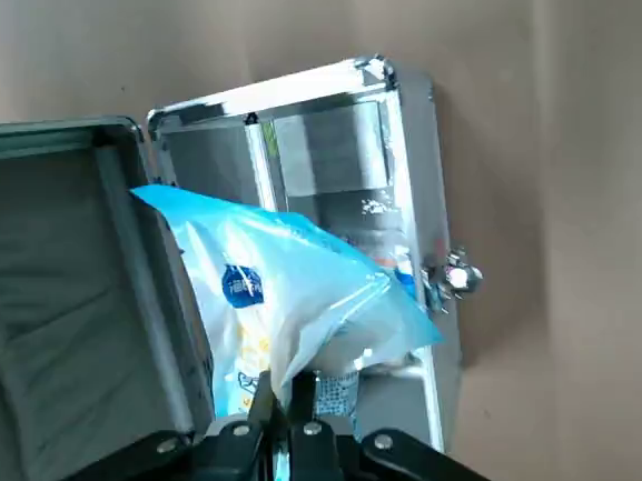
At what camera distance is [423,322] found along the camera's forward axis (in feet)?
0.479

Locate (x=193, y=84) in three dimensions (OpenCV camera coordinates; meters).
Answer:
(-0.116, -0.141, 0.387)

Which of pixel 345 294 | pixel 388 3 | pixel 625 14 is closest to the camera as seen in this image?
pixel 345 294

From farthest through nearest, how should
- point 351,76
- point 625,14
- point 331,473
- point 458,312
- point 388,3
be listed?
point 458,312 > point 388,3 > point 625,14 > point 351,76 > point 331,473

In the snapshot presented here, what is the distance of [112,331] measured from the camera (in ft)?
0.917

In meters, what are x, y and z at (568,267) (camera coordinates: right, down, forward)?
(0.178, 0.019, 0.312)

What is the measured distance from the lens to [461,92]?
306 millimetres

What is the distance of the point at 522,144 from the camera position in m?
0.301

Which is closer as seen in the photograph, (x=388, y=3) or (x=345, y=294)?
(x=345, y=294)

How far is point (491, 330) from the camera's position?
1.140 feet

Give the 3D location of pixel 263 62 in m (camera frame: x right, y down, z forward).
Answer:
(-0.048, -0.148, 0.355)

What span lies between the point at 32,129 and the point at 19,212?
46 millimetres

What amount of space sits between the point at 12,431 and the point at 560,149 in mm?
372

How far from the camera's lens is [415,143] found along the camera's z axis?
0.237 meters

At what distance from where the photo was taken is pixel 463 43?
0.297 m

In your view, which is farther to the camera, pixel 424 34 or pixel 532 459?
pixel 532 459

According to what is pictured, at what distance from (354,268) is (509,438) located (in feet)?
1.043

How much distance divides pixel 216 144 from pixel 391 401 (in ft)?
0.795

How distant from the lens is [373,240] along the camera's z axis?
357 mm

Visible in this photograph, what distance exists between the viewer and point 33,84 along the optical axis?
1.518 ft

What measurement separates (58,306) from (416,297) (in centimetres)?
20.7

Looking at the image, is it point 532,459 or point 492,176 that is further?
point 532,459

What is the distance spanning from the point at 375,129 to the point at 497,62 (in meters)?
0.094
